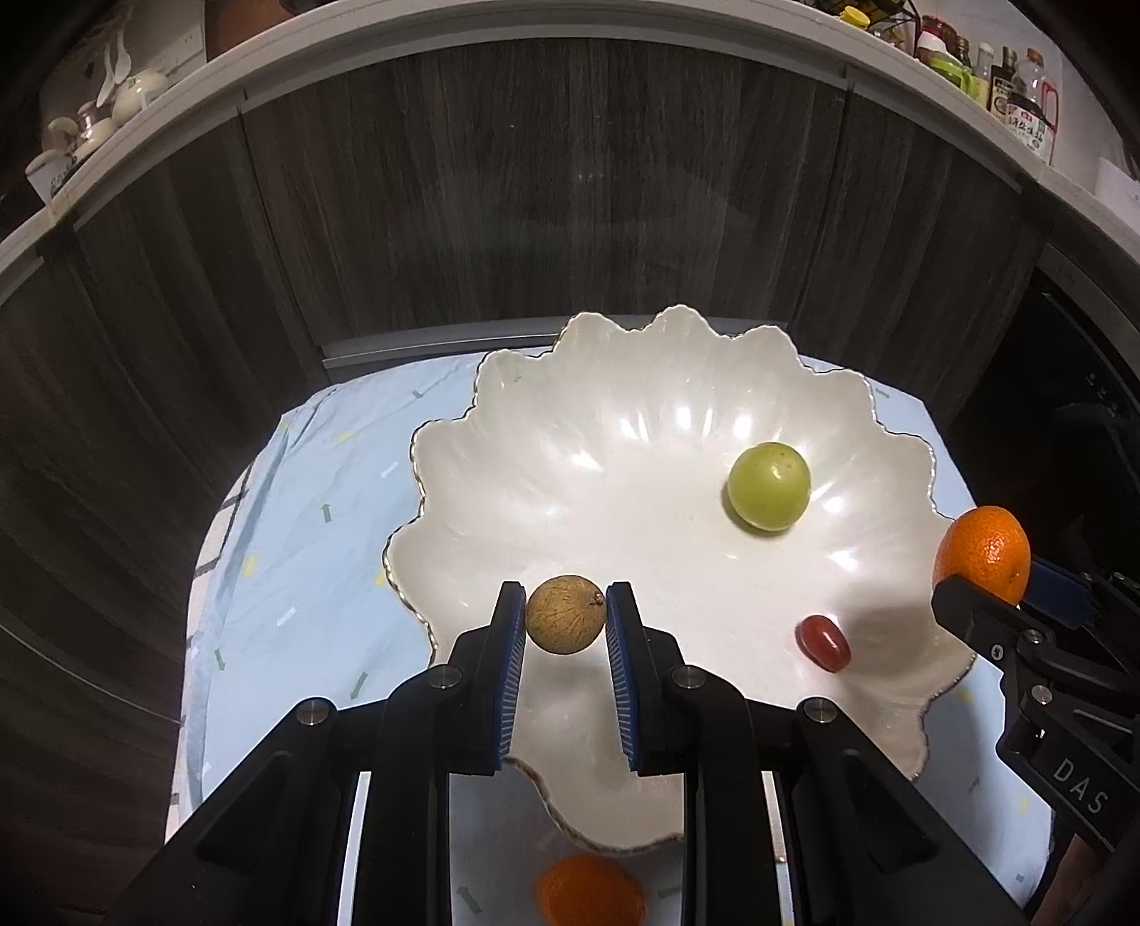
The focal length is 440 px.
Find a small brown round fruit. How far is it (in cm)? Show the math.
Pixel: (568, 605)
Opposite edges: (565, 575), (565, 654)
Span in pixels = 654 − 575 = 79 px
Physical span ≈ 2.1 cm
Depth = focal length × physical span / span in pixels = 440 × 2.1 / 79 = 11.7 cm
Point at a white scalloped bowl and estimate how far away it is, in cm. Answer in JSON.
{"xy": [591, 454], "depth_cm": 26.0}
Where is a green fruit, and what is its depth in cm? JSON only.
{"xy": [769, 480], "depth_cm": 20.8}
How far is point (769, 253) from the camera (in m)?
0.394
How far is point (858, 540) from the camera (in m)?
0.216
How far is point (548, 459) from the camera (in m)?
0.248
